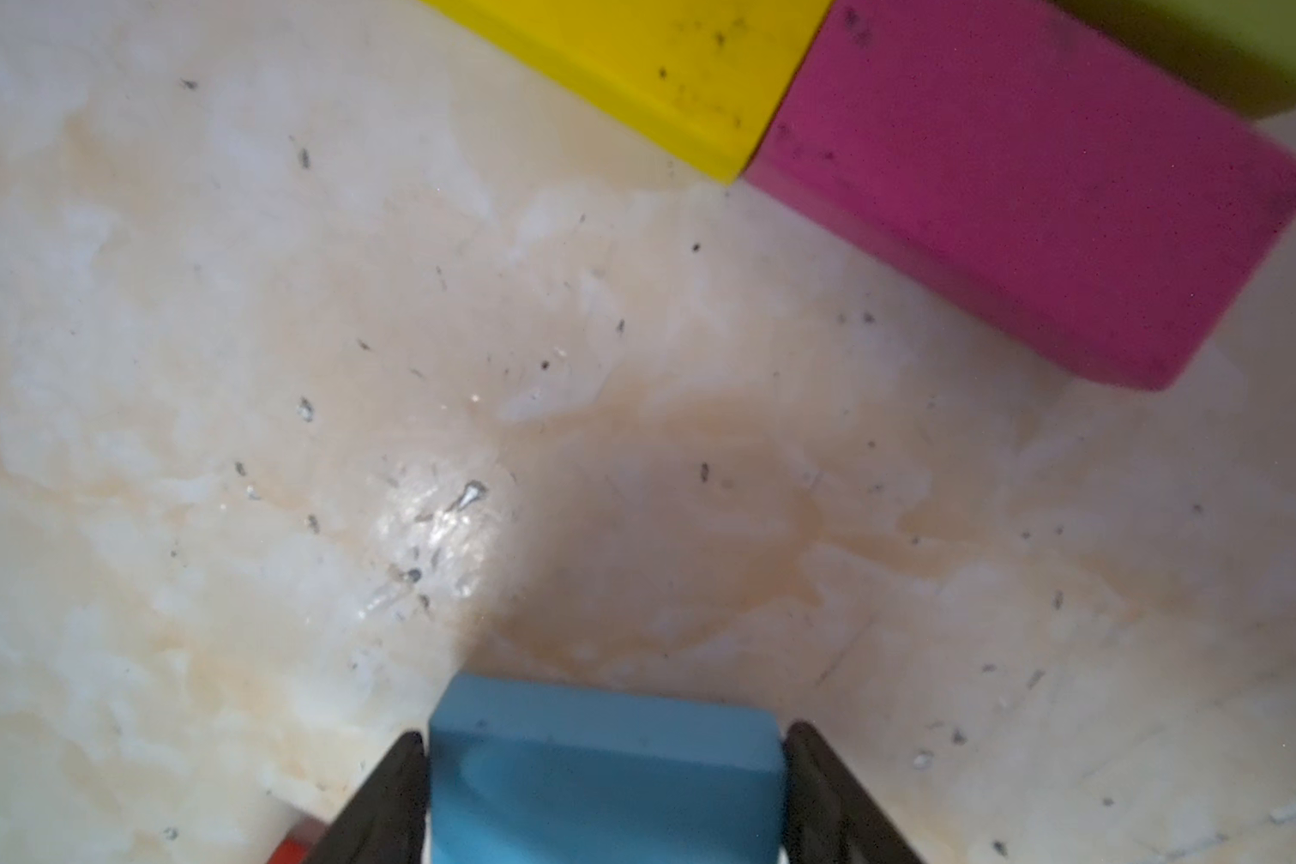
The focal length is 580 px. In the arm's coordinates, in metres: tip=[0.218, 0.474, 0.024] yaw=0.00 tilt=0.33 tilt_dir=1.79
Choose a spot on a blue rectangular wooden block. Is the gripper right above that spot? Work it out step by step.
Blue rectangular wooden block: at (603, 809)
Going straight down, the gripper lands at: (591, 771)
Error right in the picture ≈ 0.002 m
Error up in the picture ≈ -0.003 m
Picture right, in the arm's axes = (cos(yaw), sin(yaw)) = (cos(0.00), sin(0.00)) = (1.000, 0.000)
Picture up, in the arm's axes = (-sin(yaw), cos(yaw)) = (0.000, 1.000)
Move = error right × picture right + error up × picture up = 0.002 × (1.000, 0.000) + (-0.003) × (0.000, 1.000) = (0.002, -0.003) m
Target = tip + move = (0.218, 0.474) + (0.002, -0.003) = (0.220, 0.471) m
Length of the move = √(0.002² + (-0.003)²) = 0.004 m
Lined up (within 0.02 m)? 0.004 < 0.02, so yes
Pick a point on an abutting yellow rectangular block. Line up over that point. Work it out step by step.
Abutting yellow rectangular block: at (617, 17)
Going straight down, the gripper lands at: (591, 771)
Error right in the picture ≈ 0.004 m
Error up in the picture ≈ 0.102 m
Picture right, in the arm's axes = (cos(yaw), sin(yaw)) = (cos(0.00), sin(0.00)) = (1.000, 0.000)
Picture up, in the arm's axes = (-sin(yaw), cos(yaw)) = (0.000, 1.000)
Move = error right × picture right + error up × picture up = 0.004 × (1.000, 0.000) + 0.102 × (0.000, 1.000) = (0.004, 0.102) m
Target = tip + move = (0.218, 0.474) + (0.004, 0.102) = (0.222, 0.576) m
Length of the move = √(0.004² + 0.102²) = 0.102 m
Lined up already (within 0.02 m)? 0.102 ≥ 0.02, so no
